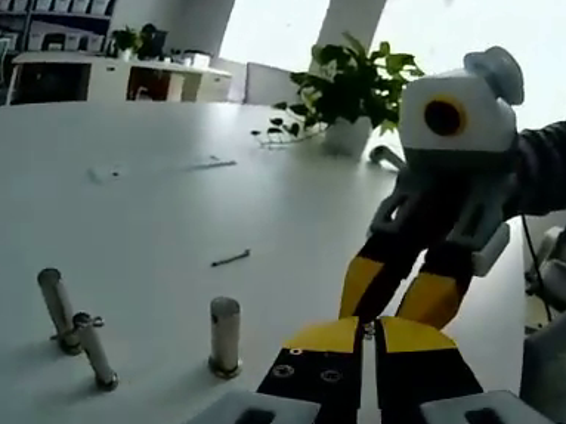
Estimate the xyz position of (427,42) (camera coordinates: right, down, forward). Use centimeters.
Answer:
(117.4, -145.6, 216.8)

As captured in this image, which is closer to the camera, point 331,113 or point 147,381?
point 147,381

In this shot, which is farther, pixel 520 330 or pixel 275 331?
pixel 520 330

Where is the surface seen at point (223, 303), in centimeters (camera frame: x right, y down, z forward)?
(-3.9, 5.8, 19.1)

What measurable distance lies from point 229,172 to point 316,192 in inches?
6.56

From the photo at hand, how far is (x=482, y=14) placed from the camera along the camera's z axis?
178.3cm

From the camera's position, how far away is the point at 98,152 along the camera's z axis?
512 millimetres

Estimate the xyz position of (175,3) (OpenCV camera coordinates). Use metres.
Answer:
(-2.135, -3.453, 4.370)

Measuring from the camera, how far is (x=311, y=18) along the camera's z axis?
9.705 feet

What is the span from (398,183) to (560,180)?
158 millimetres

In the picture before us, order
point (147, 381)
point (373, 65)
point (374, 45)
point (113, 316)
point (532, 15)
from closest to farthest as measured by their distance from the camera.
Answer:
point (147, 381) → point (113, 316) → point (373, 65) → point (532, 15) → point (374, 45)

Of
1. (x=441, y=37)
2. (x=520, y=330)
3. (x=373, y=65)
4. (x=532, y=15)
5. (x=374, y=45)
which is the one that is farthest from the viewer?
(x=374, y=45)

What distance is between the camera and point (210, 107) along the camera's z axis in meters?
1.117

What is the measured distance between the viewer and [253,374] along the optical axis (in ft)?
0.708

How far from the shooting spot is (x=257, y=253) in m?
0.366

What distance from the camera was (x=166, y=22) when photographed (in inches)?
175.20

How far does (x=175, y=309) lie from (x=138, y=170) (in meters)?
0.313

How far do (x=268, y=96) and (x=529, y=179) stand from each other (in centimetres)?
174.5

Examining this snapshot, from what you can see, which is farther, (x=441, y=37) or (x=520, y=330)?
(x=441, y=37)

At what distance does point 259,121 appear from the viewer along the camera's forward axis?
41.69 inches

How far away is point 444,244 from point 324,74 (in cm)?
84.9

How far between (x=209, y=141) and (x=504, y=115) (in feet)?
2.182

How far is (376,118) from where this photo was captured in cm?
78.5
